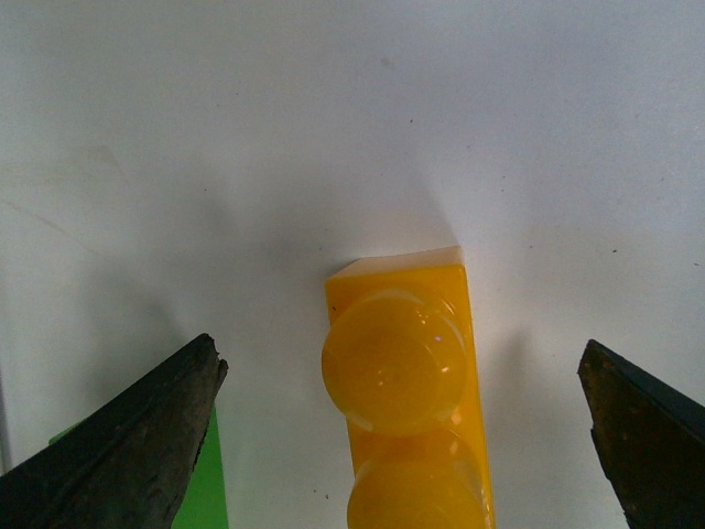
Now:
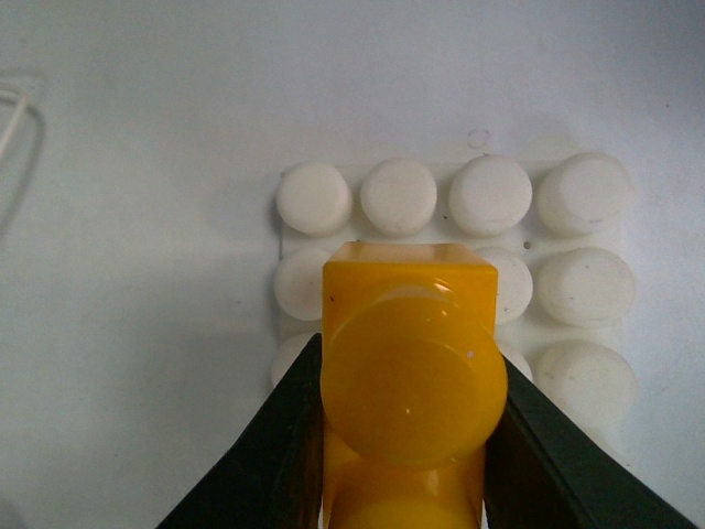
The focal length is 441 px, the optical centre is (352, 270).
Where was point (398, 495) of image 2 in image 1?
moved
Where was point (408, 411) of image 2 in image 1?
moved
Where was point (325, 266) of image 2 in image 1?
moved
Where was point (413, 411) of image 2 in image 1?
moved
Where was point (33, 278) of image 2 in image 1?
out of view
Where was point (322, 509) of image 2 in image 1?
moved
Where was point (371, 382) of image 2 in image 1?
moved
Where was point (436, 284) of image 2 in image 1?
moved
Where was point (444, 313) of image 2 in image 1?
moved
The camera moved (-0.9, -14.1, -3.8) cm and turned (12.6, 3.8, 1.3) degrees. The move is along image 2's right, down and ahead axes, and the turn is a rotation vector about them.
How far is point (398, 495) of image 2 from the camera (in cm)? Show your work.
Match in image 1: it moved, so can't triangulate
Depth by eye ~ 7.2 cm
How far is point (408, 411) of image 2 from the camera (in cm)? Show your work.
Match in image 1: it moved, so can't triangulate
Depth by eye ~ 6.6 cm
